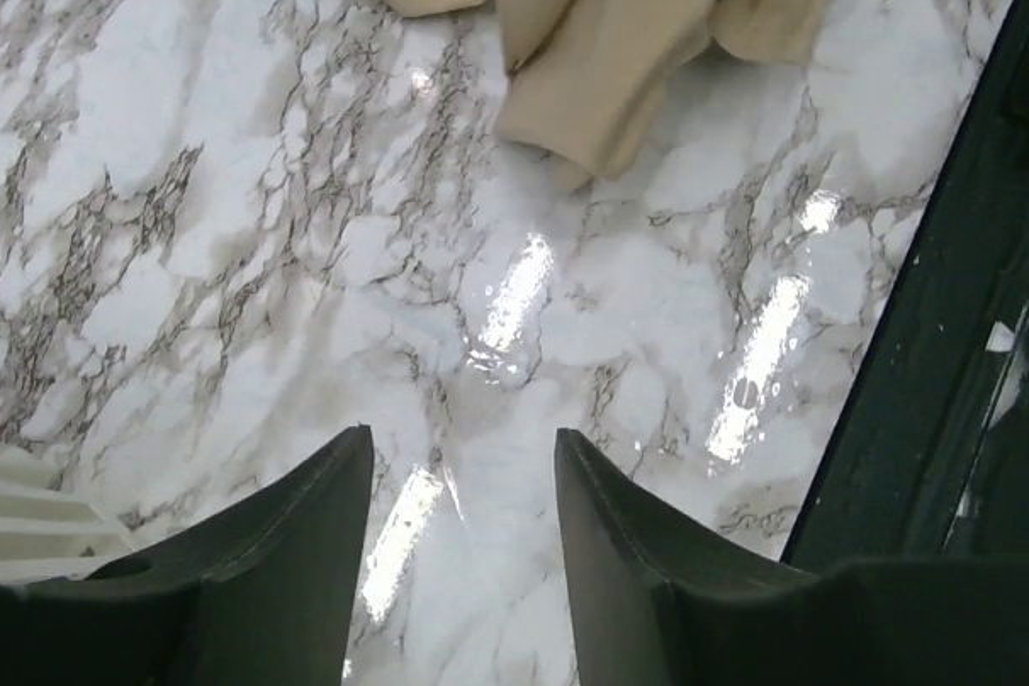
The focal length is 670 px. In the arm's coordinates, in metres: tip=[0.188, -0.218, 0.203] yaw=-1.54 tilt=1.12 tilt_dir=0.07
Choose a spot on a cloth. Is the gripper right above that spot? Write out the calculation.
Cloth: at (600, 19)
Spot straight below the gripper: (504, 489)
Gap right in the picture ≈ 0.051 m
Gap up in the picture ≈ 0.227 m
Picture right, in the arm's axes = (cos(yaw), sin(yaw)) = (cos(-1.54), sin(-1.54)) = (0.031, -1.000)
Picture up, in the arm's axes = (-sin(yaw), cos(yaw)) = (1.000, 0.031)
Move = gap right × picture right + gap up × picture up = 0.051 × (0.031, -1.000) + 0.227 × (1.000, 0.031) = (0.229, -0.044) m
Target = tip + move = (0.188, -0.218) + (0.229, -0.044) = (0.417, -0.262) m
Distance to move = √(0.229² + (-0.044)²) = 0.233 m
Lined up (within 0.02 m)? 0.233 ≥ 0.02, so no
